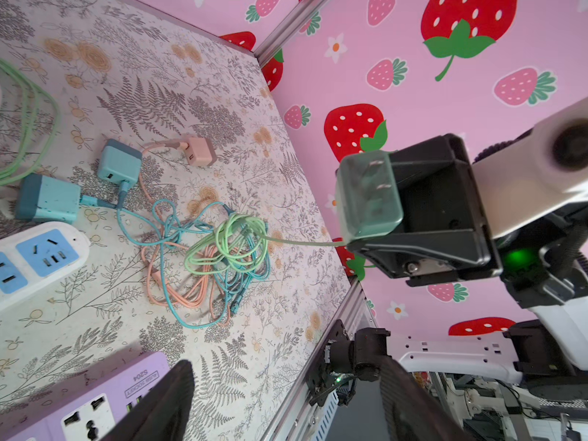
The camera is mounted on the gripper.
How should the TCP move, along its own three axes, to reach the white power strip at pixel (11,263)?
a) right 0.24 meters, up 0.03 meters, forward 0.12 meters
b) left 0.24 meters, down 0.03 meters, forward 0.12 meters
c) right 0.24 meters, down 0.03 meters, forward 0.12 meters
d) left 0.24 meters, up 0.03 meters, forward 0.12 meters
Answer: b
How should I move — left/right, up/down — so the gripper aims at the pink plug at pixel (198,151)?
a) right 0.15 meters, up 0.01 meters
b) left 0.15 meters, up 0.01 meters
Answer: b
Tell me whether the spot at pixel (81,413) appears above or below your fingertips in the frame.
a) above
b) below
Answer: b
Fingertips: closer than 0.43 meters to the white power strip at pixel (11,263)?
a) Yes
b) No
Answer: a
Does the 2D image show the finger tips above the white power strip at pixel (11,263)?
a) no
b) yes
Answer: a
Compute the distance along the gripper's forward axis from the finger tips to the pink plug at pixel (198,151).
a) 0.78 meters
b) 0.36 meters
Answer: b
